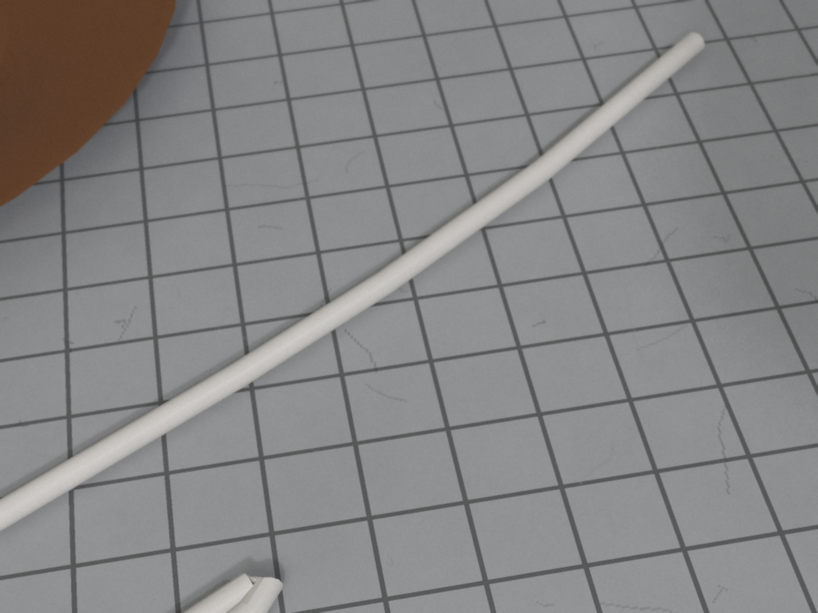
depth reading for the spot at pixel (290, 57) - 39.9 centimetres
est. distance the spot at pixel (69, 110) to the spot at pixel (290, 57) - 6.3 centimetres
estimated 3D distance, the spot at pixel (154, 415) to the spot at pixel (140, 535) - 2.6 centimetres
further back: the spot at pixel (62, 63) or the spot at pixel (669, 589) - the spot at pixel (62, 63)
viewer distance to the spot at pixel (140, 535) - 29.7 centimetres
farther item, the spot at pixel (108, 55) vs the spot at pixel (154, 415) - the spot at pixel (108, 55)
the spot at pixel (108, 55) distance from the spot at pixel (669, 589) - 18.6 centimetres
